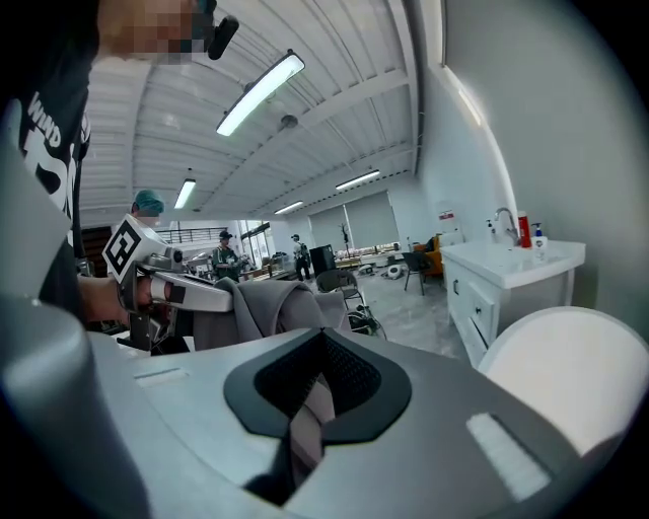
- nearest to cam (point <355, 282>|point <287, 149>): Point <355, 282>.
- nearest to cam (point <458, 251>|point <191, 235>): Point <458, 251>.
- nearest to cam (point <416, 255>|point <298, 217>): Point <416, 255>.
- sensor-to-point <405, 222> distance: 402 cm.
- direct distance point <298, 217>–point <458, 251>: 441 cm.
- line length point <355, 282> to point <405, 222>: 303 cm.
